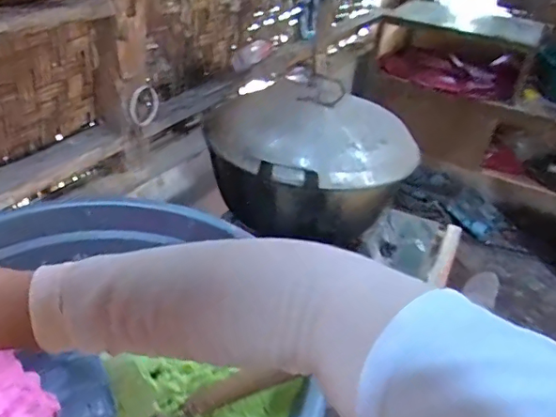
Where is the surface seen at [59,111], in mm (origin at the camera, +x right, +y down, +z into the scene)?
(-468, -208, 1116)

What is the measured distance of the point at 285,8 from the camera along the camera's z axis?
182.9 centimetres

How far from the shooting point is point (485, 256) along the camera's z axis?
7.727 feet

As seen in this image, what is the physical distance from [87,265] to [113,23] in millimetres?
882

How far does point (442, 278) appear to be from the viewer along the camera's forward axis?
1.27 m

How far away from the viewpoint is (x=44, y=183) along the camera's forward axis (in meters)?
1.04

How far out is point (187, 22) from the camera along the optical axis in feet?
4.51

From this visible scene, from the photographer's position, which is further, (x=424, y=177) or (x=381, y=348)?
(x=424, y=177)

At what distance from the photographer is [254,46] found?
5.560ft

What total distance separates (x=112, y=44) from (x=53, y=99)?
0.17 m

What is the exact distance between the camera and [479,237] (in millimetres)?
2432

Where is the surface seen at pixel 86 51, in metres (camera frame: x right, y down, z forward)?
(-0.408, -0.336, 1.113)

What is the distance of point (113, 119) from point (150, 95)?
10.9 centimetres

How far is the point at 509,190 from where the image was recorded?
2.32 m

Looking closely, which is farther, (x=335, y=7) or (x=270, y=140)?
(x=335, y=7)

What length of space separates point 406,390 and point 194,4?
1.32 m

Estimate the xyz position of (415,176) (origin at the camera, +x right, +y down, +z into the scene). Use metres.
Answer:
(0.728, -0.172, 2.814)

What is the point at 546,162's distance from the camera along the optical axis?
2.00 metres

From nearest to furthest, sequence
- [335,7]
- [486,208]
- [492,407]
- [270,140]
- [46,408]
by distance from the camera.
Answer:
1. [492,407]
2. [46,408]
3. [270,140]
4. [335,7]
5. [486,208]

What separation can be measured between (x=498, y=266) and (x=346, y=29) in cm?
122.3

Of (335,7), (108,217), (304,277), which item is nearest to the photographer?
(304,277)

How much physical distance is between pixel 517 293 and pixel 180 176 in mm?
1554

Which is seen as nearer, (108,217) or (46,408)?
(46,408)
